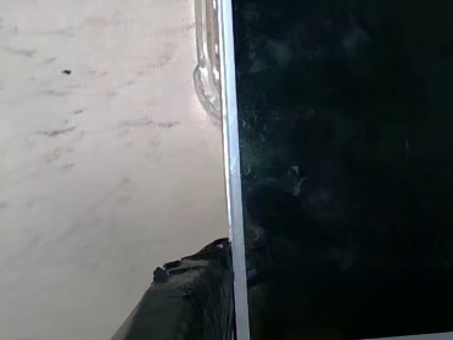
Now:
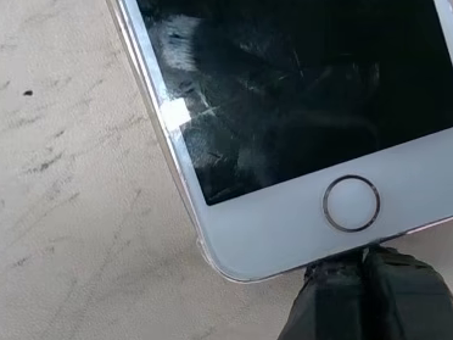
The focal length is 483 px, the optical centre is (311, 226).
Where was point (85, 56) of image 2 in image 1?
[125, 61]
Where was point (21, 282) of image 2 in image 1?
out of view
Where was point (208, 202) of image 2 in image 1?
moved
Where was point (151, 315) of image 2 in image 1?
[93, 291]
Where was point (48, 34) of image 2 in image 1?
[102, 35]
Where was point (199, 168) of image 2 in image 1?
moved
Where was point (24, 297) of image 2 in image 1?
out of view
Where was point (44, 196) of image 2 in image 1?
[42, 157]
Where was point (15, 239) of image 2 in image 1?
[1, 185]
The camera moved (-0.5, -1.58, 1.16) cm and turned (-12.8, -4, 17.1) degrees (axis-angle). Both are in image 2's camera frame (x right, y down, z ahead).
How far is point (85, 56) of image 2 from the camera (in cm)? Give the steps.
Match in image 1: (125, 61)
Lens distortion: small
With the camera's turn undone = (125, 61) rotated by (12.8, 4, -17.1) degrees = (88, 2)
Parallax in y = 2 − 56 = -54 px
Pixels from centre = 2 − 226 = -224 px
Depth = (focal length × move down − pixels from centre × move ahead) / parallax = (483 × (-1.58) − (-224) × 1.16) / (-54) = (-763.14 − (-259.84)) / (-54) = -503.3 / (-54) = 9.3 cm
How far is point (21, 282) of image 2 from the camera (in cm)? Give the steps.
Match in image 1: out of view, so can't triangulate
Depth ≈ 9.8 cm
